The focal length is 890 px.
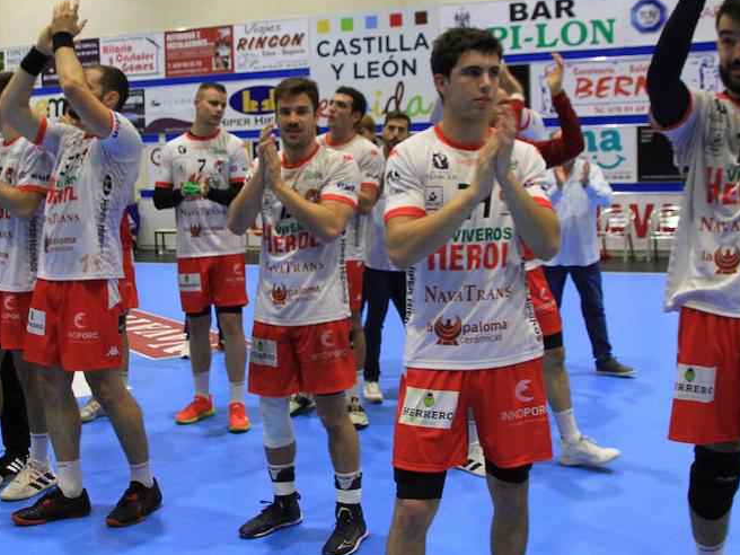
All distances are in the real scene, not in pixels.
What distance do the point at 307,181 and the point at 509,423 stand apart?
1791 millimetres

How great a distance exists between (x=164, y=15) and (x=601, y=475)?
1609 centimetres

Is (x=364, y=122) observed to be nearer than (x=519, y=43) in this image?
Yes

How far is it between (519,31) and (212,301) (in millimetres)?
11091

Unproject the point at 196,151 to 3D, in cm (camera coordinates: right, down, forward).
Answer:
(-119, -86, 600)

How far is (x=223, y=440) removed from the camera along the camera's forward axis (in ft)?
18.9

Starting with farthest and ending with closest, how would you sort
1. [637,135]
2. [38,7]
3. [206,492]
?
1. [38,7]
2. [637,135]
3. [206,492]

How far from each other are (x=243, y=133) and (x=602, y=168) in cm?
681

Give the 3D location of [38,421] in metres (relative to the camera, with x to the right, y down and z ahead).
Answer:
(-1.82, 0.79, 4.84)

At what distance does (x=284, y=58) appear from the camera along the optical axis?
17.0 meters

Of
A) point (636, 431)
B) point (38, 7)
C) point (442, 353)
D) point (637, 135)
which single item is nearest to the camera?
point (442, 353)

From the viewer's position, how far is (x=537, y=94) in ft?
50.2

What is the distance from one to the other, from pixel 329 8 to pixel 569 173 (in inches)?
478

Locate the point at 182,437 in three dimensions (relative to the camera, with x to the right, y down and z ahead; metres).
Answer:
(-1.24, 1.05, 5.85)

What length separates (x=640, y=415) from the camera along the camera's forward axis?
6169 mm

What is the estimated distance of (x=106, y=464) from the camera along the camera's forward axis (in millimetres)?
5354

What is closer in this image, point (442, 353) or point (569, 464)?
point (442, 353)

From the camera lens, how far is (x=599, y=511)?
4.59 m

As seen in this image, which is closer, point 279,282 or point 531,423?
point 531,423

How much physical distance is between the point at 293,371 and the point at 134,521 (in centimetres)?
115

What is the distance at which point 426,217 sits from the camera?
111 inches

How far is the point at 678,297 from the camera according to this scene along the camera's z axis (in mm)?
3338

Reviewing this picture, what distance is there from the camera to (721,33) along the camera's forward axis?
317 cm
